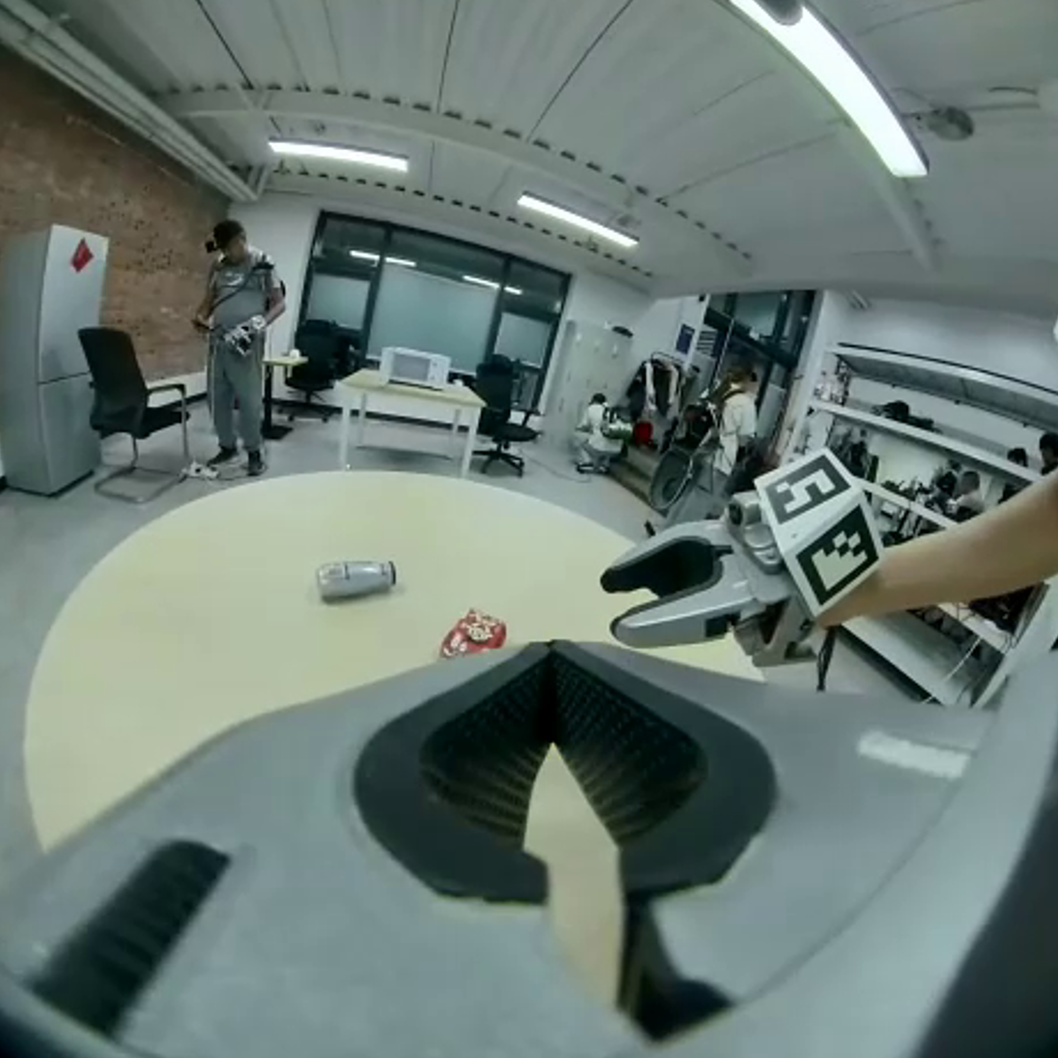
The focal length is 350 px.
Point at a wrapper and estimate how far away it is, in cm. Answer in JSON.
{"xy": [472, 633], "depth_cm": 39.1}
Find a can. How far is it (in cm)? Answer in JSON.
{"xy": [355, 578], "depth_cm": 41.1}
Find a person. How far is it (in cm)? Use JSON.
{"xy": [238, 353], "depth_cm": 175.0}
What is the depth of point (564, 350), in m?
4.485
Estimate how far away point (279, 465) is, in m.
2.269
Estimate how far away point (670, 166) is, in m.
1.984
